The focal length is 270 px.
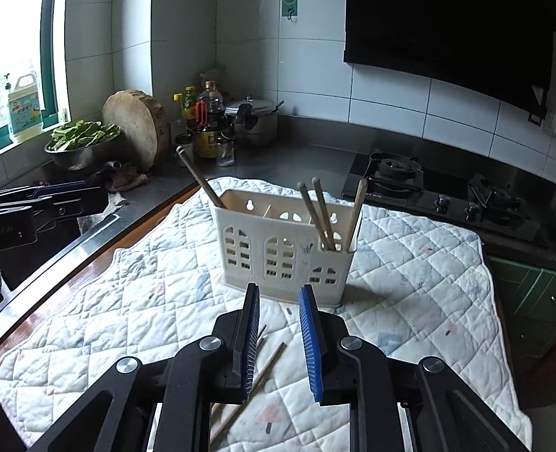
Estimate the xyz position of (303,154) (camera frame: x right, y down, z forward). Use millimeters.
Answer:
(98, -277, 1036)

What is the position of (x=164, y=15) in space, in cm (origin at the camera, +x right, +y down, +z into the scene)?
(-42.5, -79.0, 72.9)

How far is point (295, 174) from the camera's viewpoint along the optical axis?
86.8 centimetres

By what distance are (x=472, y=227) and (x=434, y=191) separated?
22.4 cm

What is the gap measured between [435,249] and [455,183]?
584 mm

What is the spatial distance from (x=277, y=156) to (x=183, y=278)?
69.9 cm

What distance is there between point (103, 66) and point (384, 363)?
4.147 feet

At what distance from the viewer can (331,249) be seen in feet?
1.102

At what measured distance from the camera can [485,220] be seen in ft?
2.202

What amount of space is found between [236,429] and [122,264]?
350 mm

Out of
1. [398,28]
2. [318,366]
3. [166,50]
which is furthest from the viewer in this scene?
[166,50]

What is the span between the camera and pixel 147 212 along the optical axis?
2.131 feet

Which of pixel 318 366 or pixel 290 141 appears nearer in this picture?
pixel 318 366

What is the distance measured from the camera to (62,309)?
1.137 ft

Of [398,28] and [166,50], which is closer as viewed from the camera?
[398,28]

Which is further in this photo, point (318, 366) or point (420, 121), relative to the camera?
point (420, 121)

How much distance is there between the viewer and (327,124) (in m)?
1.089

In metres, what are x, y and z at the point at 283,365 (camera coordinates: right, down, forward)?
(0.007, 0.174, 0.308)

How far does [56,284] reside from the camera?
41.0 centimetres

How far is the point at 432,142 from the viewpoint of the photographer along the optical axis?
3.126 ft

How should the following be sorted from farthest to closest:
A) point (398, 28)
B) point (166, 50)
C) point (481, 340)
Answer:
point (166, 50), point (398, 28), point (481, 340)

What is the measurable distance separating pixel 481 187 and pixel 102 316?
1.124m

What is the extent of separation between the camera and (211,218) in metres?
0.594
